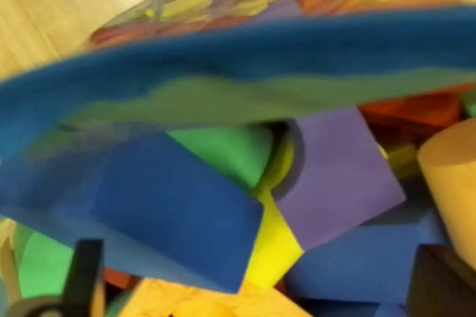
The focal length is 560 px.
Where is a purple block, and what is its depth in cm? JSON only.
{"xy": [338, 190], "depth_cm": 18.1}
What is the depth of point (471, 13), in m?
0.068
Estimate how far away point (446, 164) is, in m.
0.198
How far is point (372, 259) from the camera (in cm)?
23.0
